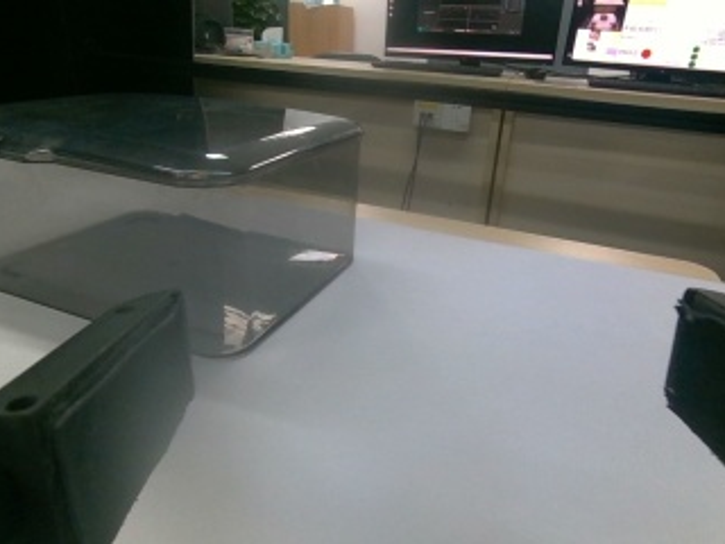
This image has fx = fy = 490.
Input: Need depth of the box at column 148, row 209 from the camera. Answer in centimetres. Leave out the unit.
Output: 24.0
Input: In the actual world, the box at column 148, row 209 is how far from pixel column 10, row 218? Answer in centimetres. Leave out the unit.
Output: 10.8
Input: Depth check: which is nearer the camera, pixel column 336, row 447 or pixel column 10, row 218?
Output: pixel column 336, row 447
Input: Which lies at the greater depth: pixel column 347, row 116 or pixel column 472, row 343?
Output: pixel column 347, row 116
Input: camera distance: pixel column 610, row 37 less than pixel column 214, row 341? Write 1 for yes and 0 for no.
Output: 0
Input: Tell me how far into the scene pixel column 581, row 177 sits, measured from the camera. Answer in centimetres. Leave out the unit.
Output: 141.5
